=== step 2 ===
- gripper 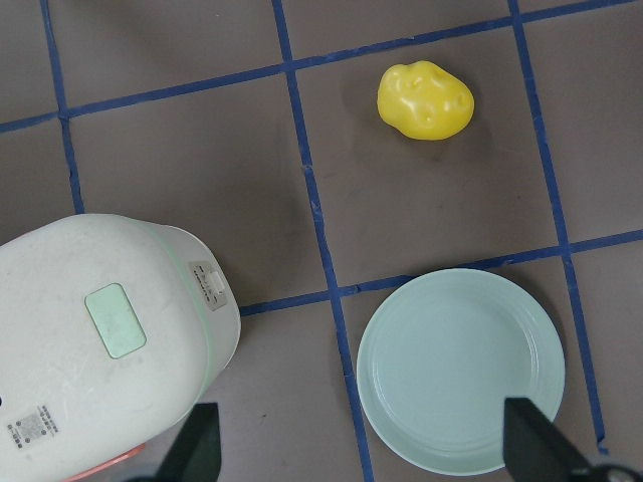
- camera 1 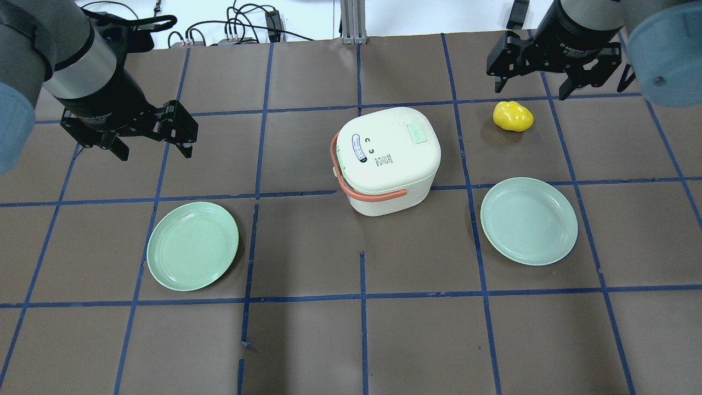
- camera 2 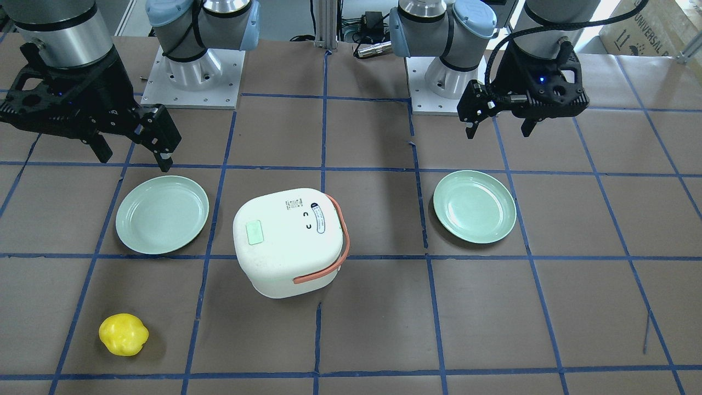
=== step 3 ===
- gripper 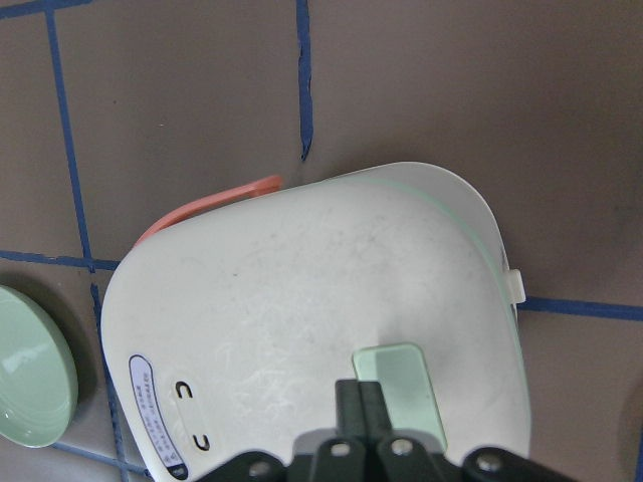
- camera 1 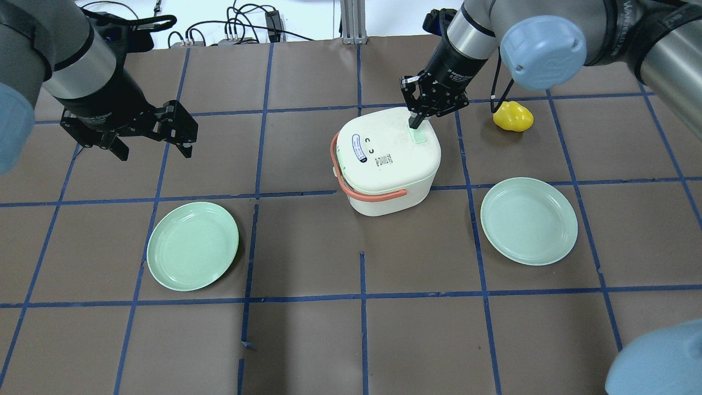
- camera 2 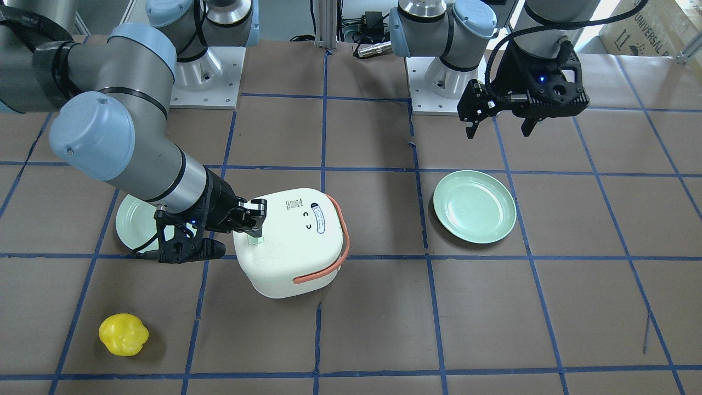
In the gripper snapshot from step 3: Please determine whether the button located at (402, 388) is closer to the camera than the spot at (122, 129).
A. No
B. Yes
B
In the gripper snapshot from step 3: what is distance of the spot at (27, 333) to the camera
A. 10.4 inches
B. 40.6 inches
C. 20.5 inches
C
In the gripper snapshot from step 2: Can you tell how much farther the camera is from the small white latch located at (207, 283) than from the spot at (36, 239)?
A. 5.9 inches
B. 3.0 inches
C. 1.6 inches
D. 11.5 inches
B
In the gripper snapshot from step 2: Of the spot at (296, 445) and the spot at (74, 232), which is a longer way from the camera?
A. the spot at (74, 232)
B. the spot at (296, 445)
B
